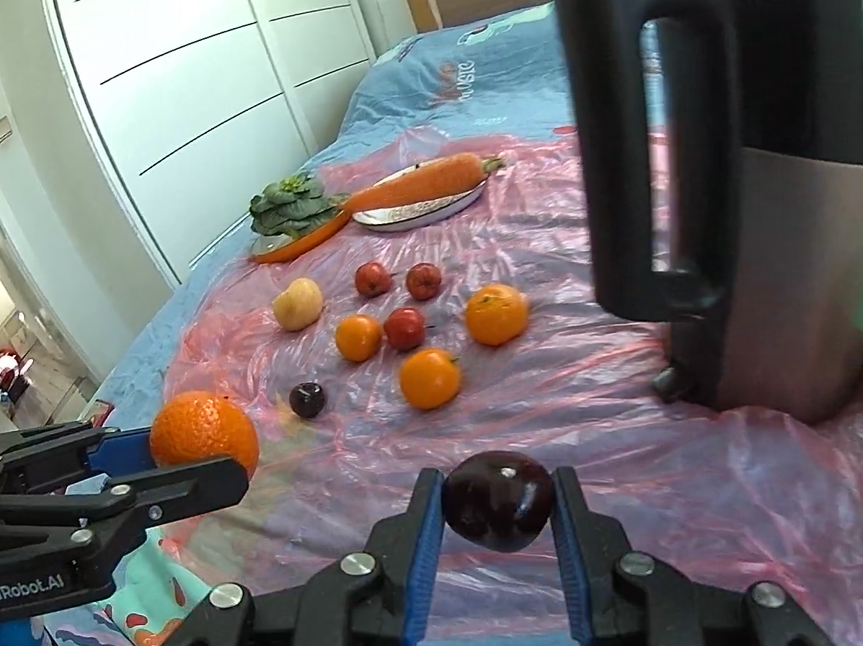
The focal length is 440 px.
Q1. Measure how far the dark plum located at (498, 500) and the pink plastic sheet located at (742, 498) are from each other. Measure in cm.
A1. 13.9 centimetres.

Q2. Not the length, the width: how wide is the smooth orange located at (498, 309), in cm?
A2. 4.4 centimetres.

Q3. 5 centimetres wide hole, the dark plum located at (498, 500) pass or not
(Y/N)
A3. Y.

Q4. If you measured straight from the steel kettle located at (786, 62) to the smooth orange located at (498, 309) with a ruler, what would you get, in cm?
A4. 23.5 centimetres.

